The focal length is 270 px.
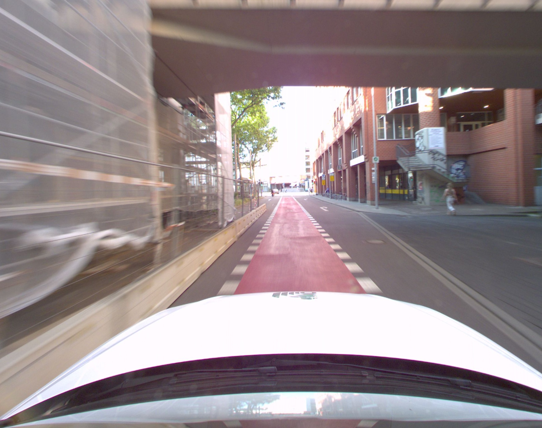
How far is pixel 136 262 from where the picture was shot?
6.45 meters

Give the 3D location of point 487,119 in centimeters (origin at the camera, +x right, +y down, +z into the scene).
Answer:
(1783, -768, 2035)

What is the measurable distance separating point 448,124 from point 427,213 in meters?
11.2

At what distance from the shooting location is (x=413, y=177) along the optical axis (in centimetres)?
2191

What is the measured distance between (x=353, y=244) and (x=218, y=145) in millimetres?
6536

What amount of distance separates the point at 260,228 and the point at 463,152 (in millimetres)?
16629

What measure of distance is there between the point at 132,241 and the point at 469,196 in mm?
20917

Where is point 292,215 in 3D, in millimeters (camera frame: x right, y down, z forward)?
(1375, 34, 16474)

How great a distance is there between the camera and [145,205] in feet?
17.9

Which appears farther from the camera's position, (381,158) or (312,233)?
(381,158)

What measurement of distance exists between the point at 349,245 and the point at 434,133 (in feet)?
47.4

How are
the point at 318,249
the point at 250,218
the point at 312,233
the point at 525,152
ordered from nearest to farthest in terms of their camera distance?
the point at 318,249 < the point at 312,233 < the point at 250,218 < the point at 525,152

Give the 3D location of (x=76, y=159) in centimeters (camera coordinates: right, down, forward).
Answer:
(-246, -70, 359)

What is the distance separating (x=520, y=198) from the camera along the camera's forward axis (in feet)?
47.7

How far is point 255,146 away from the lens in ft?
154

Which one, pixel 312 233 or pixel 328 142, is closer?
pixel 312 233

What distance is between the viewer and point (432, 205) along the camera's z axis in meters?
16.9

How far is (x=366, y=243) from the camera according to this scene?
24.8 ft

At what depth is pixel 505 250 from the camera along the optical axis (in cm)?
605

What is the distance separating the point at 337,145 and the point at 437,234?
95.9ft

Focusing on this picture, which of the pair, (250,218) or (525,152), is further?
(525,152)

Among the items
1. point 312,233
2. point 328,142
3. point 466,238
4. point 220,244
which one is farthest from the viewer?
point 328,142

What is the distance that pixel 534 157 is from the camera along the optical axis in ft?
46.0
